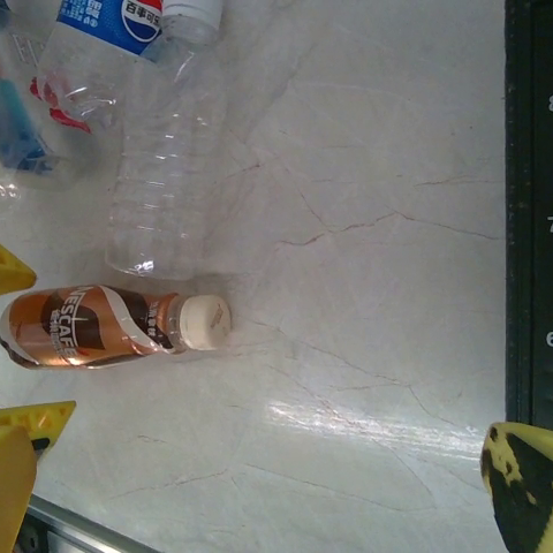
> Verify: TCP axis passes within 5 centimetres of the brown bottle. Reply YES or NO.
NO.
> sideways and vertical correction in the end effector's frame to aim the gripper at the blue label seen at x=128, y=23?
6.7 centimetres left, 8.9 centimetres up.
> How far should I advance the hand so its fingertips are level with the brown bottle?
~16.8 centimetres.
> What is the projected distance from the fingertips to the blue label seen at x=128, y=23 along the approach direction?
~20.8 centimetres.
